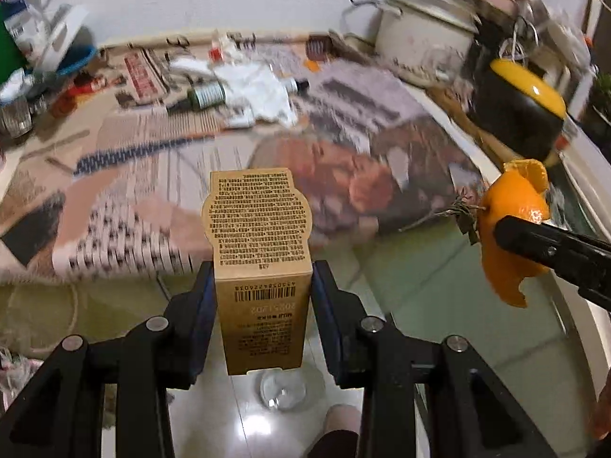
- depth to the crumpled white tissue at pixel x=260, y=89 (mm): 458
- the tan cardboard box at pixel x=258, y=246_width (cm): 3.7
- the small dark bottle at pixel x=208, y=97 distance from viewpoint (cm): 42.2
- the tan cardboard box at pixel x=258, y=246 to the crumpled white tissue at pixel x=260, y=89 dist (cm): 39.4
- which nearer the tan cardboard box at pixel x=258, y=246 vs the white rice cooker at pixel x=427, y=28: tan cardboard box
